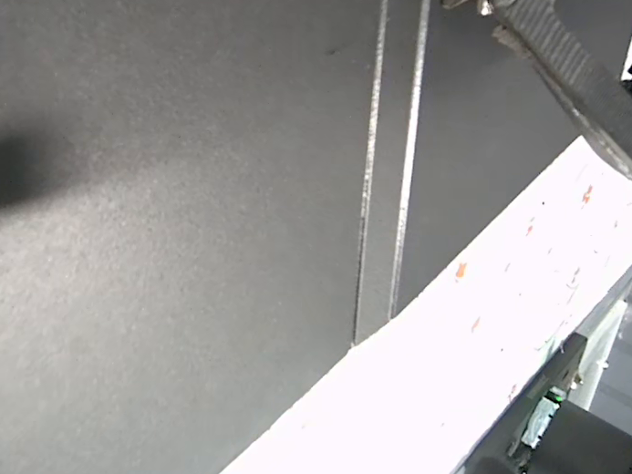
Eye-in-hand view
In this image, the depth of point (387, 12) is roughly 16.4 centimetres.
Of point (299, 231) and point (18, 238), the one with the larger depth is point (299, 231).
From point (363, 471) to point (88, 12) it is 24.0 centimetres.
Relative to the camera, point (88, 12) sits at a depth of 8.9 centimetres.
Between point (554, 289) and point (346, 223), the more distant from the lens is point (554, 289).
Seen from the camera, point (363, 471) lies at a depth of 28.9 centimetres.
